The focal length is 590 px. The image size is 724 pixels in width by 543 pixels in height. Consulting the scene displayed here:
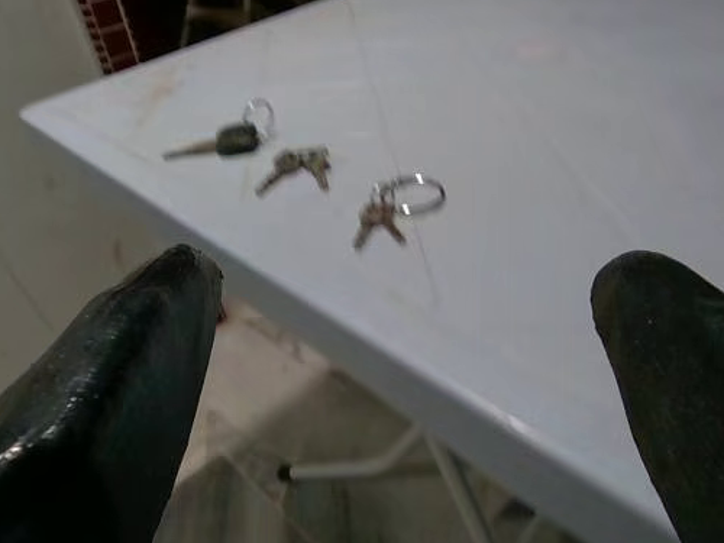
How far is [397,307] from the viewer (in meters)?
0.30

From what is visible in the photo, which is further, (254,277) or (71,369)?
(254,277)

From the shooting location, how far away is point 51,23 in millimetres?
926

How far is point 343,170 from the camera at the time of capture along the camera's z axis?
41.9 cm

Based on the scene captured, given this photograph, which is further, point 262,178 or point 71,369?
point 262,178

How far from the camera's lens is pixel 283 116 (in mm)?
508

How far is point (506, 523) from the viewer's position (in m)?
0.94

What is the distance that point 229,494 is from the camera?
40.56 inches

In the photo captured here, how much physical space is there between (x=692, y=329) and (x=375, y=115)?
436mm

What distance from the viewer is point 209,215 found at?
0.40 m

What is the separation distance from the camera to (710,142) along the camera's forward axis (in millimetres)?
399

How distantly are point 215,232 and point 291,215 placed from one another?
0.05 m

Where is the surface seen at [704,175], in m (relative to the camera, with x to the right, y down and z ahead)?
(0.214, -0.060, 0.368)

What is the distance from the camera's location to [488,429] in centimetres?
24.9

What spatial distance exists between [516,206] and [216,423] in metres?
0.93

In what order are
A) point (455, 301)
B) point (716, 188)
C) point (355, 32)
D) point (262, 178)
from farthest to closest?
point (355, 32) → point (262, 178) → point (716, 188) → point (455, 301)

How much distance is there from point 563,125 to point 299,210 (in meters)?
0.21

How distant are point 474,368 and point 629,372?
0.585 feet

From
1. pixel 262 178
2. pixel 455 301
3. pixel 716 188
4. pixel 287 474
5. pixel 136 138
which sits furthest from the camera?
pixel 287 474

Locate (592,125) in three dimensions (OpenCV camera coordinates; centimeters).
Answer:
(17.2, -10.9, 43.6)

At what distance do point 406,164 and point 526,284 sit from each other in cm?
14.8

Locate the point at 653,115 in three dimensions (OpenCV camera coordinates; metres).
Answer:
(0.219, -0.118, 0.439)

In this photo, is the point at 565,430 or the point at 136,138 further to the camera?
the point at 136,138
